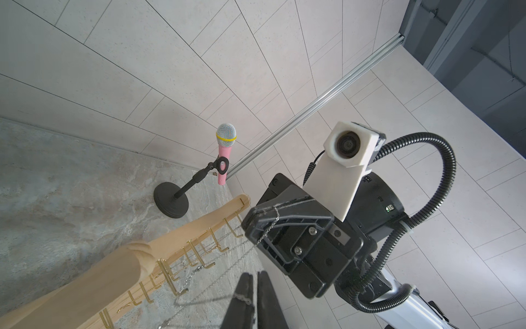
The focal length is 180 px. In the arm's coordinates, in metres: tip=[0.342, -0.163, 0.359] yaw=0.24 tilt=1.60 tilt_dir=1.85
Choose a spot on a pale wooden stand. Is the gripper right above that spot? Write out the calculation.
Pale wooden stand: pixel (92, 302)
Where the gripper would land: below the image
Error right in the image ≈ -0.038 m
Error up in the image ≈ 0.020 m
Image right, in the arm's axes = (cos(yaw), sin(yaw)) = (cos(0.24), sin(0.24)) = (0.971, 0.238)
Image up, in the arm's axes = (-sin(yaw), cos(yaw)) = (-0.238, 0.971)
Move = error right · image right + error up · image up = -0.038 · (0.971, 0.238) + 0.020 · (-0.238, 0.971) = (-0.042, 0.010) m
New position = tip + move = (0.342, -0.163) + (-0.042, 0.010) = (0.300, -0.153) m
Length of the move = √((-0.042)² + 0.010²) = 0.043 m
Lined up (within 0.02 m)? 0.043 ≥ 0.02, so no
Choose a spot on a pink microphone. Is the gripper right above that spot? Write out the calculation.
Pink microphone: pixel (225, 134)
Where the gripper would land: below the image
Error right in the image ≈ -0.034 m
Error up in the image ≈ 0.368 m
Image right, in the arm's axes = (cos(yaw), sin(yaw)) = (cos(0.24), sin(0.24)) = (0.971, 0.238)
Image up, in the arm's axes = (-sin(yaw), cos(yaw)) = (-0.238, 0.971)
Move = error right · image right + error up · image up = -0.034 · (0.971, 0.238) + 0.368 · (-0.238, 0.971) = (-0.121, 0.349) m
New position = tip + move = (0.342, -0.163) + (-0.121, 0.349) = (0.221, 0.186) m
Length of the move = √((-0.121)² + 0.349²) = 0.369 m
Lined up (within 0.02 m)? 0.369 ≥ 0.02, so no
